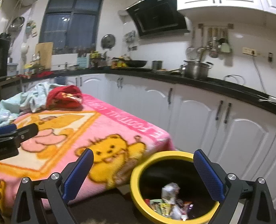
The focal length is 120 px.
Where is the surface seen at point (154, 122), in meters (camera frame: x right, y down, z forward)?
(0.150, 0.093, 1.118)

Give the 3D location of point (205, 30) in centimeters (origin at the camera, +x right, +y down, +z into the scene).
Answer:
(73.7, -91.9, 99.6)

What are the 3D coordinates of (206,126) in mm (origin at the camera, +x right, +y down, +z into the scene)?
(450, 94, 716)

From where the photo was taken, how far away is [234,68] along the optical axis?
2.849 ft

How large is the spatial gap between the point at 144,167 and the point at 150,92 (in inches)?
32.44

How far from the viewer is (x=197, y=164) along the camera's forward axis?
101mm

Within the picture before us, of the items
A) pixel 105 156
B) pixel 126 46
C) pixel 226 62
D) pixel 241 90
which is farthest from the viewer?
pixel 126 46

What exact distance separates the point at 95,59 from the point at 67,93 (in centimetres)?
171.8

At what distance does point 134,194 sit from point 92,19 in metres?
2.754

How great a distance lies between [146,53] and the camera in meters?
1.795

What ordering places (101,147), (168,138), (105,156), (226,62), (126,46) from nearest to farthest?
(105,156), (101,147), (168,138), (226,62), (126,46)

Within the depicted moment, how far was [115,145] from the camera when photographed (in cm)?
34.3

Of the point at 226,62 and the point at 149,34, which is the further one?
the point at 149,34

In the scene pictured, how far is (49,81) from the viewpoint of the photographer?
1.250 m

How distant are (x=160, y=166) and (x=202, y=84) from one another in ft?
1.868

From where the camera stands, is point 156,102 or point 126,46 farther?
point 126,46

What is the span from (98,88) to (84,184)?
167.4cm

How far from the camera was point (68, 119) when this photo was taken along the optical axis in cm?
47.1

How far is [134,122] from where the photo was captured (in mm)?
505

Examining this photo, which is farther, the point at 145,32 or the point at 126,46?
the point at 126,46

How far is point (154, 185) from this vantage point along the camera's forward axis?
0.418 m

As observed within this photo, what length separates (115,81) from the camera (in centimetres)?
156.4

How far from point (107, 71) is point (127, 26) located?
47.30 inches
